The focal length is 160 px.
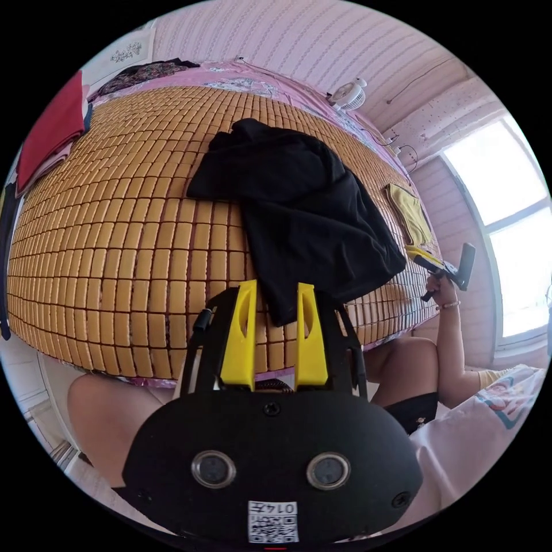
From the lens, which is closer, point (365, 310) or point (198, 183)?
point (198, 183)

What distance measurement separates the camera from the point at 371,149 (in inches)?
30.42

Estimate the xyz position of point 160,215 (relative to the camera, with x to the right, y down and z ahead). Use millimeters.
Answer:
(-204, -115, 223)

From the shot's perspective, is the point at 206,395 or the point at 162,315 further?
the point at 162,315

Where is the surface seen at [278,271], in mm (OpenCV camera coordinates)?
(1, -17, 274)

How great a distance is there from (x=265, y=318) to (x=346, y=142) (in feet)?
3.07

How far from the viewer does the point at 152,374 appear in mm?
172

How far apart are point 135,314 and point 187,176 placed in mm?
272

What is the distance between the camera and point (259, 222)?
0.920 ft

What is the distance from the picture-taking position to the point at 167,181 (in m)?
0.24

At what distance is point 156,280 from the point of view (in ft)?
0.67

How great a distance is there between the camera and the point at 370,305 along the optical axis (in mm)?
373

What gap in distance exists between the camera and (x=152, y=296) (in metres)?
0.20

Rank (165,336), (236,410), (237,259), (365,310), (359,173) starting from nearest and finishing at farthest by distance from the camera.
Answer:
(236,410) → (165,336) → (237,259) → (365,310) → (359,173)

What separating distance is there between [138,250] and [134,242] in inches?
0.70

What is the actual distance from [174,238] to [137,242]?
2.63 inches

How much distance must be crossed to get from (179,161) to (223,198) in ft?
0.51

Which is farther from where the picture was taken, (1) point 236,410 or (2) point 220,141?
(2) point 220,141

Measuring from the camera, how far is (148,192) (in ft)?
0.72

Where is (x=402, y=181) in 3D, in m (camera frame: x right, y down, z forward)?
(0.932, -0.744, 0.857)

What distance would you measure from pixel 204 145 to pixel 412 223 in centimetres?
88.5

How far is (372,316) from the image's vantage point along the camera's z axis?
0.37 m

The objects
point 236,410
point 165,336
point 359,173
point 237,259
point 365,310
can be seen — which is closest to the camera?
point 236,410
